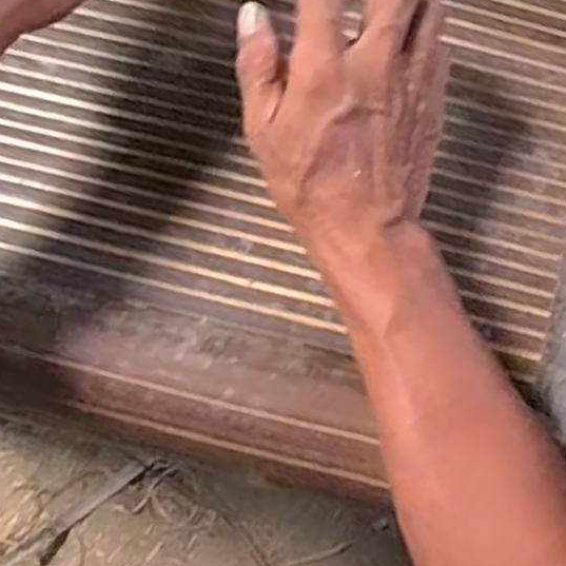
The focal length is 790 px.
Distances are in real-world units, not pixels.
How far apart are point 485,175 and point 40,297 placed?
0.246 meters

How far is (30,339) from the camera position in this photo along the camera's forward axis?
1.348ft

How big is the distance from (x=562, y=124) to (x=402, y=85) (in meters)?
0.126

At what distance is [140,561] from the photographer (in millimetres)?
701

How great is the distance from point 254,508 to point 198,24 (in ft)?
1.366

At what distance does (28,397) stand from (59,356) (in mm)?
24

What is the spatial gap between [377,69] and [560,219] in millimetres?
142

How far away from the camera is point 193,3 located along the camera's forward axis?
1.598ft

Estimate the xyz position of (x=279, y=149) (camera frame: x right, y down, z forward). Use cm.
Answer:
(0.0, -6.4, 37.8)

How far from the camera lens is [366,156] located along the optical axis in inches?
14.56

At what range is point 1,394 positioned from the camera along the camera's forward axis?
1.346 ft

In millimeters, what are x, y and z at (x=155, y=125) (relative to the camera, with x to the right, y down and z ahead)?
(-71, -91, 468)

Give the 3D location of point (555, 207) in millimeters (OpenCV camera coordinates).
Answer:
(156, -43, 432)

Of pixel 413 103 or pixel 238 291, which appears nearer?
pixel 413 103

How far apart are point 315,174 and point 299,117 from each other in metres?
0.028

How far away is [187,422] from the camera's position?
0.395 meters

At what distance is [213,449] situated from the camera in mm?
398

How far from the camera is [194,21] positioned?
0.487 metres

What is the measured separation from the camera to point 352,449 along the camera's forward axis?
38.3cm
